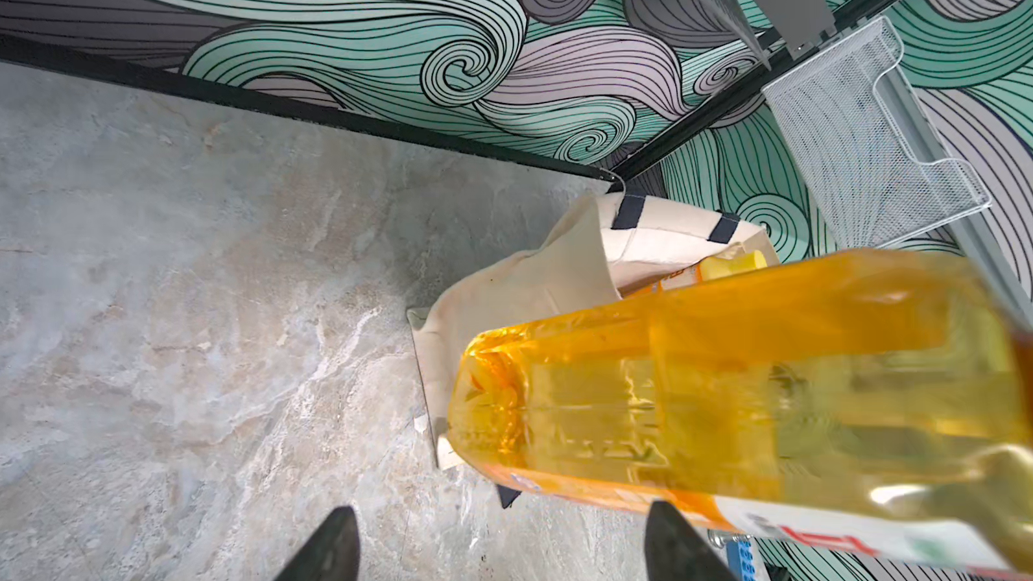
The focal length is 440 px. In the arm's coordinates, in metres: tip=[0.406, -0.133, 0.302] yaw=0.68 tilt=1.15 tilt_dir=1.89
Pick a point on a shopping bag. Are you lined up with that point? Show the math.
Shopping bag: at (515, 290)
Where the gripper would land if lowered straight down: (233, 546)
Gap right in the picture ≈ 0.116 m
Gap up in the picture ≈ 0.152 m
Picture right, in the arm's axes = (cos(yaw), sin(yaw)) = (cos(0.68), sin(0.68)) = (0.778, 0.629)
Picture up, in the arm's axes = (-sin(yaw), cos(yaw)) = (-0.629, 0.778)
Move = gap right * picture right + gap up * picture up = 0.116 * (0.778, 0.629) + 0.152 * (-0.629, 0.778) = (-0.005, 0.191) m
Target = tip + move = (0.406, -0.133) + (-0.005, 0.191) = (0.401, 0.058) m
Length of the move = sqrt((-0.005)^2 + 0.191^2) = 0.191 m
Lined up (within 0.02 m)? 0.191 >= 0.02, so no
